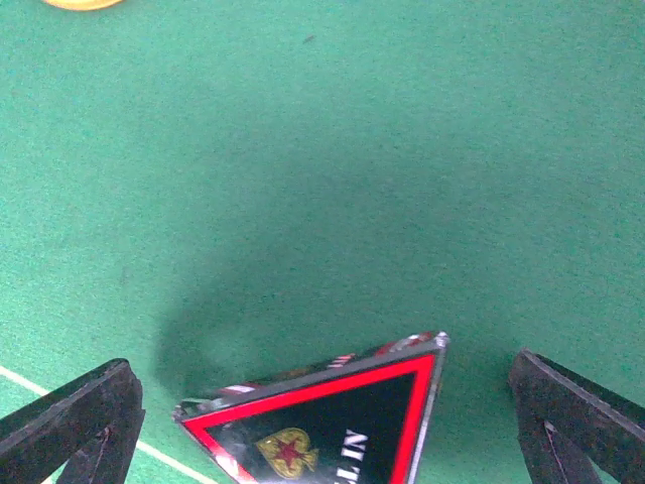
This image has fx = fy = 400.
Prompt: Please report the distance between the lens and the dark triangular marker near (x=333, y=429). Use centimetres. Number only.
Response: 9.0

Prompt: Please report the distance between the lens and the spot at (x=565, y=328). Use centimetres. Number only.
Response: 9.5

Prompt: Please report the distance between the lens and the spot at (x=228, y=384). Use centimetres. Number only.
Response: 10.2

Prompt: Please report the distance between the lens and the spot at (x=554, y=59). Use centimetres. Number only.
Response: 9.5

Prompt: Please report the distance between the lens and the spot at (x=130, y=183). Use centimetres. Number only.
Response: 10.4

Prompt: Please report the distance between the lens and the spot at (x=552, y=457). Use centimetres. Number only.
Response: 8.0

